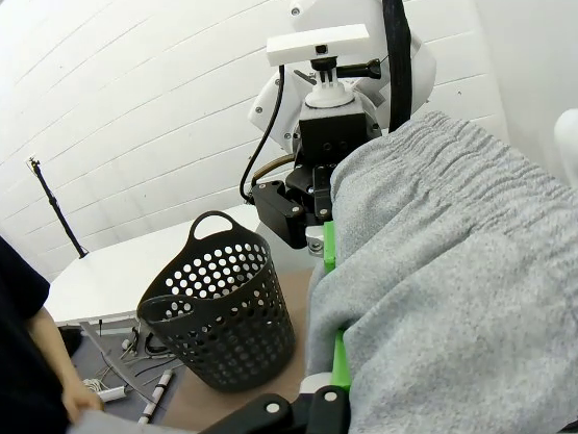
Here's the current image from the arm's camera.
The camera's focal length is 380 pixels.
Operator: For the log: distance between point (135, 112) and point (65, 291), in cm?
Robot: 98.0 centimeters
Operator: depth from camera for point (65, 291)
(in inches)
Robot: 55.1 inches
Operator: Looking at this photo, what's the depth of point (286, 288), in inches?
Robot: 32.4 inches
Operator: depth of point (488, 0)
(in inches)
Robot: 50.5 inches
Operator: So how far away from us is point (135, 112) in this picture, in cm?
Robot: 182.9 centimeters
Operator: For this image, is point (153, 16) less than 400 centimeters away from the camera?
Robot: yes
